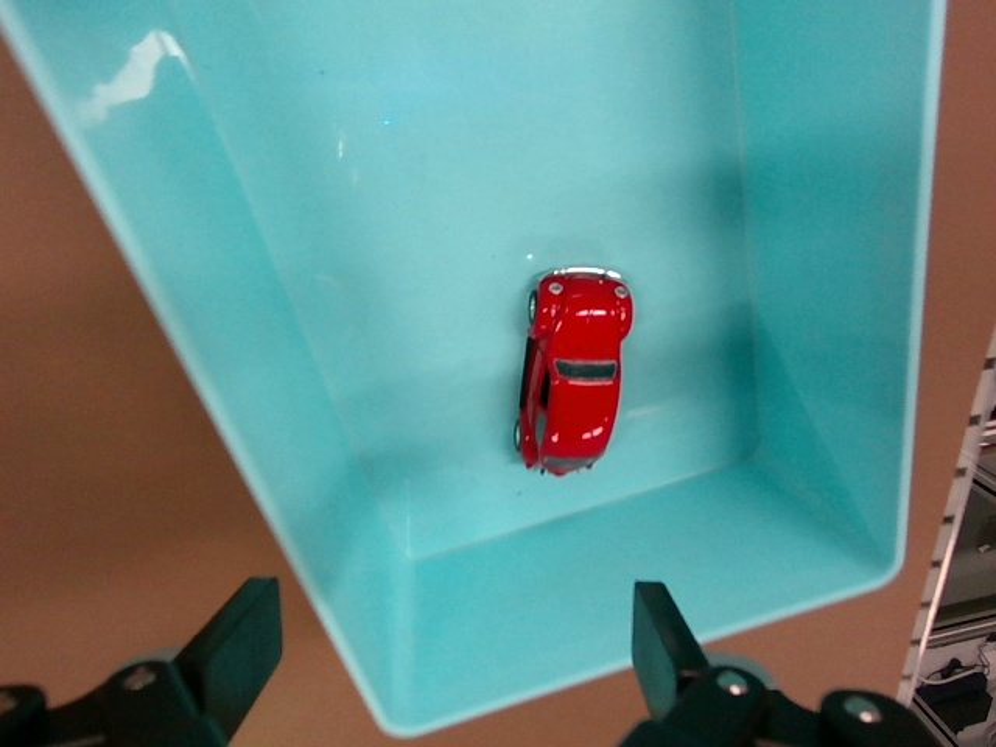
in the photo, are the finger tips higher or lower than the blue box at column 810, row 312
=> In the photo, the finger tips appear lower than the blue box at column 810, row 312.
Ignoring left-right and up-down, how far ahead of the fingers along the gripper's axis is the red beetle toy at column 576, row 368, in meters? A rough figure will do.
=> 0.12 m more.
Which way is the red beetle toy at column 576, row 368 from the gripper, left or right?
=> Looks like right.
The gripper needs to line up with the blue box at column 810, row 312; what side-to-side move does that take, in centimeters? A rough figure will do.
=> Roughly 15 cm to the right for the blue box at column 810, row 312.
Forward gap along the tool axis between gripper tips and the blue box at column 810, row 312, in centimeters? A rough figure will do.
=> Roughly 11 cm.
